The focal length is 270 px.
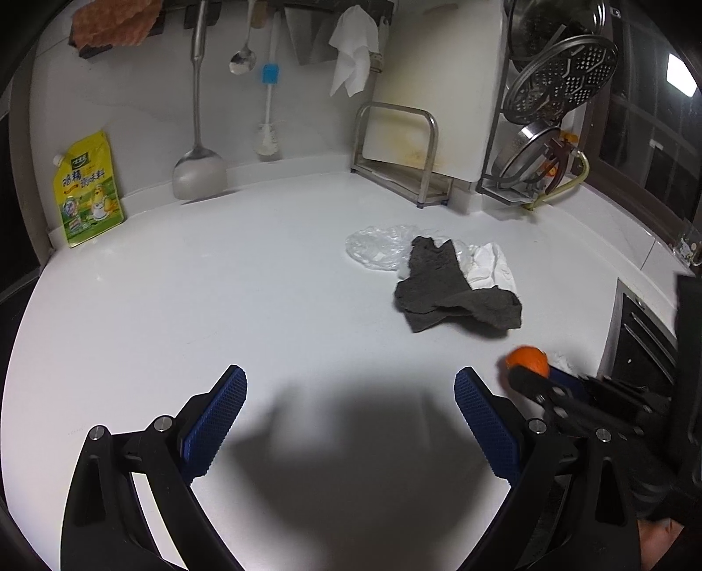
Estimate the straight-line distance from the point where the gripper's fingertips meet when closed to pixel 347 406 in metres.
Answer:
0.052

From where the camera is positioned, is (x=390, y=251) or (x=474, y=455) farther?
(x=390, y=251)

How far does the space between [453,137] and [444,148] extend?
0.025m

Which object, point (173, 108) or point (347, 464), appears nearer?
point (347, 464)

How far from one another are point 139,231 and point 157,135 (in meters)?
0.170

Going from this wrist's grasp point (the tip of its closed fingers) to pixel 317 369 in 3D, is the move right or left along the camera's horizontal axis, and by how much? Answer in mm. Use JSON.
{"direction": "left", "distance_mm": 23}

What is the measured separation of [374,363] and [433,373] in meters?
0.046

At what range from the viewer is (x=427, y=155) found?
380 mm

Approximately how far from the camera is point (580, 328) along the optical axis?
0.245 m

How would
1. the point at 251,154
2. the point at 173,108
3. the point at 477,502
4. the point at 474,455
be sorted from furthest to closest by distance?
the point at 251,154
the point at 173,108
the point at 474,455
the point at 477,502

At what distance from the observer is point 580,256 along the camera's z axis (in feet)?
1.381

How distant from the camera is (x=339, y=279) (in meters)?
0.267

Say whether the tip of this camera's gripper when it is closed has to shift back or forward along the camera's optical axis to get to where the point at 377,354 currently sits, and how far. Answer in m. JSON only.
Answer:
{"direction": "forward", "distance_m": 0.070}

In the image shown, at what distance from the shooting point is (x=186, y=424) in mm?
66

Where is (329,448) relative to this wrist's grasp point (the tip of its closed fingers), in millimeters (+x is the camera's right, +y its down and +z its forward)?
(-13, 58, 12)

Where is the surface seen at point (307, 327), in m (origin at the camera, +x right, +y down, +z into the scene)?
(-0.035, 0.027, 0.214)

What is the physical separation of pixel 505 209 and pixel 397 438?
1.863ft

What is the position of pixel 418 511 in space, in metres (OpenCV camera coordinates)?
(0.038, 0.124, 0.114)

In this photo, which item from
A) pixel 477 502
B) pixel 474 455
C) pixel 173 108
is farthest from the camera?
pixel 173 108

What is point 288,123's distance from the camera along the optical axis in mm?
432

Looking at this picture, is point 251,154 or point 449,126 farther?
point 251,154

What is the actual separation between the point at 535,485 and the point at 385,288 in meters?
0.228

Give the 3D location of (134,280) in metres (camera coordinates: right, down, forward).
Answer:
(-0.243, -0.016, 0.230)

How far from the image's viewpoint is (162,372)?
0.160 metres

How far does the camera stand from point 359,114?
47.0 centimetres

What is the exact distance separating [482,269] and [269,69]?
0.465 meters

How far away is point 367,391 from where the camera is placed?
176mm
